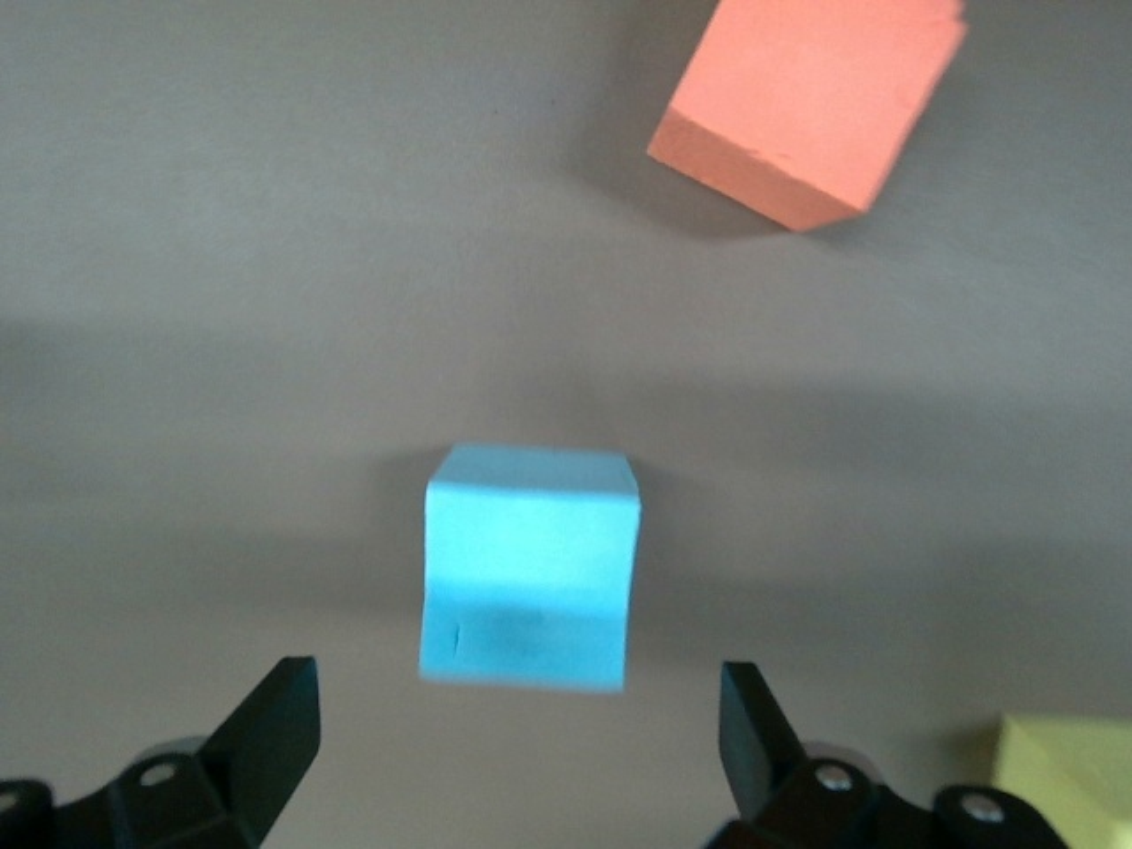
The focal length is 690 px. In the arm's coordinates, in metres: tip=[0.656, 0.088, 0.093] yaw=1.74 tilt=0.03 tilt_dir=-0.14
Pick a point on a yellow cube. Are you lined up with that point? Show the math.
Yellow cube: pixel (1062, 779)
Going straight down, the gripper lands at: (534, 609)
Offset right in the image ~ 0.188 m
Offset up in the image ~ -0.081 m
Image right, in the arm's axes = (cos(yaw), sin(yaw)) = (cos(1.74), sin(1.74)) = (-0.168, 0.986)
Image up, in the arm's axes = (-sin(yaw), cos(yaw)) = (-0.986, -0.168)
Move = offset right * image right + offset up * image up = 0.188 * (-0.168, 0.986) + (-0.081) * (-0.986, -0.168) = (0.048, 0.199) m
Target = tip + move = (0.656, 0.088) + (0.048, 0.199) = (0.704, 0.287) m
Length of the move = sqrt(0.048**2 + 0.199**2) = 0.205 m
Lined up (within 0.02 m)? 0.205 >= 0.02, so no
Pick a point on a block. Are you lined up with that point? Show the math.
Block: pixel (527, 566)
Going straight down, the gripper lands at: (534, 609)
Offset right in the image ~ -0.002 m
Offset up in the image ~ 0.013 m
Image right, in the arm's axes = (cos(yaw), sin(yaw)) = (cos(1.74), sin(1.74)) = (-0.168, 0.986)
Image up, in the arm's axes = (-sin(yaw), cos(yaw)) = (-0.986, -0.168)
Move = offset right * image right + offset up * image up = -0.002 * (-0.168, 0.986) + 0.013 * (-0.986, -0.168) = (-0.012, -0.004) m
Target = tip + move = (0.656, 0.088) + (-0.012, -0.004) = (0.644, 0.084) m
Length of the move = sqrt((-0.012)**2 + (-0.004)**2) = 0.013 m
Lined up (within 0.02 m)? 0.013 < 0.02, so yes
